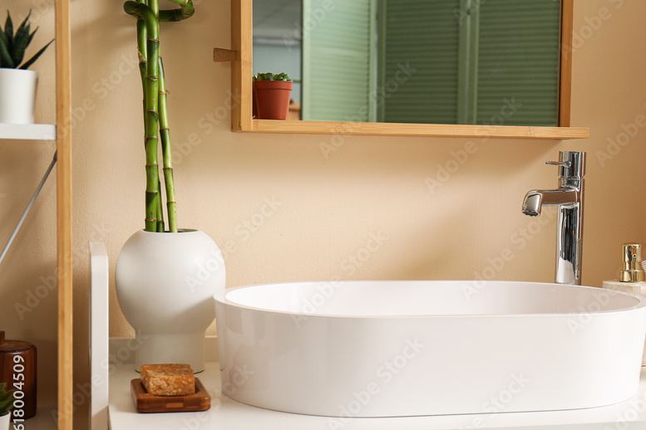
foreground pick, the gold pump dispenser at (638,289) vs the wooden soap dish = the wooden soap dish
the white vase at (169,294) depth (from camera) = 1.55 meters
camera range to the spot at (106,145) = 1.67 meters
the spot at (96,96) depth = 1.66 meters
the spot at (341,94) observed depth = 1.72 meters
est. distance the gold pump dispenser at (638,289) to the white vase at (169,294) = 0.63 meters
camera-to-spot at (551,324) distance = 1.41 meters
